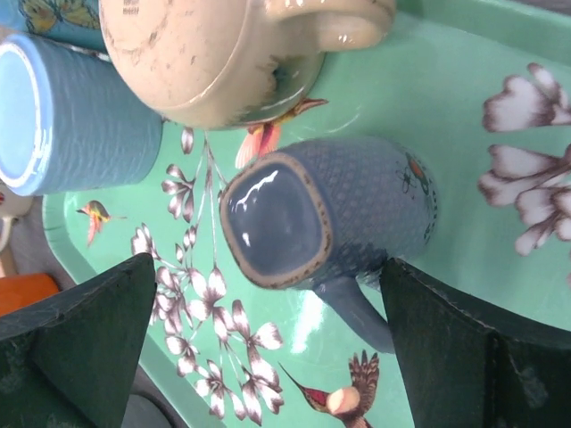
Q1. Seen from the camera, does reaching the beige mug at 217,61 from its right put the hand between the blue mug at 327,209 and the beige mug at 217,61?
A1. yes

Q2. In a left-right mirrored copy of the photo, which side of the beige mug at 217,61 is the blue mug at 327,209 on, left or right?
A2. left

Q3. For a narrow frame that holds only half the photo, right or left, which half should go in so the part of the tray at 495,79 is included?
A3. right

Q4. After a pan to centre the tray at 495,79 that stops halfway, on which side of centre does the tray at 495,79 remain, left or right?
A4. right

